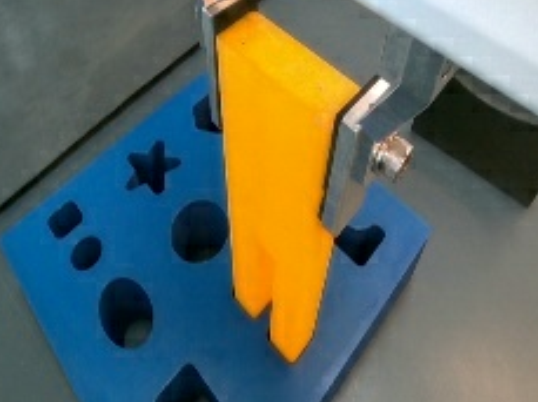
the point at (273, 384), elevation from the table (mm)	48
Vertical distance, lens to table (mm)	266
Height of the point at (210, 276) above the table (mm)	48
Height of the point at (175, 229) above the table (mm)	43
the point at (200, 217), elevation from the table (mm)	34
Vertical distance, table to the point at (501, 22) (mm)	229
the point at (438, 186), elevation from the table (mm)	0
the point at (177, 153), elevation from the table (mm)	48
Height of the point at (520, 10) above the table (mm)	231
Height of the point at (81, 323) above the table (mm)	48
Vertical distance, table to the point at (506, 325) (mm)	0
